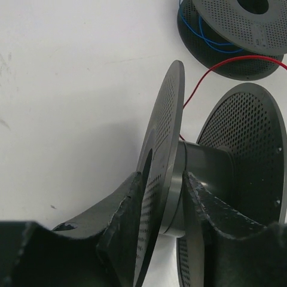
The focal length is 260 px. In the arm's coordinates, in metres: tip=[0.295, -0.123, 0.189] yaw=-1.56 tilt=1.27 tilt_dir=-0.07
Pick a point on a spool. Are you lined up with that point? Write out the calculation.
Spool: pixel (251, 144)
Going straight down, the gripper lands at: (164, 178)
Error right in the image ≈ 0.068 m
Error up in the image ≈ 0.033 m
Image right, in the arm's axes = (cos(yaw), sin(yaw)) = (cos(-1.56), sin(-1.56)) = (0.011, -1.000)
Image up, in the arm's axes = (-sin(yaw), cos(yaw)) = (1.000, 0.011)
Move = error right × image right + error up × image up = 0.068 × (0.011, -1.000) + 0.033 × (1.000, 0.011) = (0.034, -0.068) m
New position = tip + move = (0.295, -0.123) + (0.034, -0.068) = (0.329, -0.191) m
Length of the move = √(0.034² + (-0.068)²) = 0.076 m
Lined up (within 0.02 m)? 0.076 ≥ 0.02, so no
